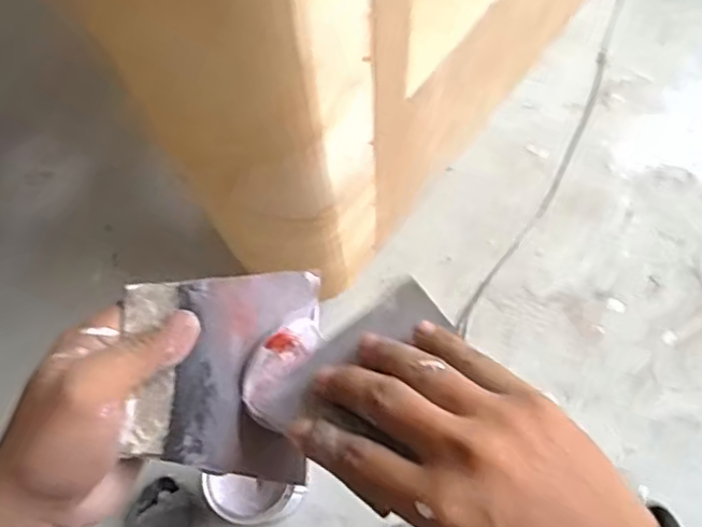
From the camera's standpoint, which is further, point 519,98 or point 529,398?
point 519,98

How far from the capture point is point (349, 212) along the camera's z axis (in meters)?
1.12

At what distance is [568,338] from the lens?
1345 mm

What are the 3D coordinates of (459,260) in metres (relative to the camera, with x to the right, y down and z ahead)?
(0.233, -0.006, 1.410)

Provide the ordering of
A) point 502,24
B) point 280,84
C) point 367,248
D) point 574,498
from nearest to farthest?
point 574,498, point 280,84, point 502,24, point 367,248

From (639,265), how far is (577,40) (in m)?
0.56

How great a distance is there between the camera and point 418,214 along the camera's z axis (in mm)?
1426

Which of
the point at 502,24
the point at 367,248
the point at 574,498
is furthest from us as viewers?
the point at 367,248

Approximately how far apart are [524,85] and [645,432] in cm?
79.5

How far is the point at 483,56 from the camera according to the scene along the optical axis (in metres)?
1.18

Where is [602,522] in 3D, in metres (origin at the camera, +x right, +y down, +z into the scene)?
(0.097, 0.100, 0.253)

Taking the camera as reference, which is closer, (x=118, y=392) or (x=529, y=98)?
(x=118, y=392)

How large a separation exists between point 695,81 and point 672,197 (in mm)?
305

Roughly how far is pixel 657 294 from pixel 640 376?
18.1cm

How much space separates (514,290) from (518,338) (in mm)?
102

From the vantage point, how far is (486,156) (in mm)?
1482

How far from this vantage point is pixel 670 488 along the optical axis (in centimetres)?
125.8

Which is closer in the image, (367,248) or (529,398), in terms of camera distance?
(529,398)

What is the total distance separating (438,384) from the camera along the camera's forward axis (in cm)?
29.0

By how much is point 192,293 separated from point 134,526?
1.05m

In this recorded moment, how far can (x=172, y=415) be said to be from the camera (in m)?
0.33

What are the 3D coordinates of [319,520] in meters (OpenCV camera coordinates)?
(-0.056, 0.460, 1.184)

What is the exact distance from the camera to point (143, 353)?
1.015 feet
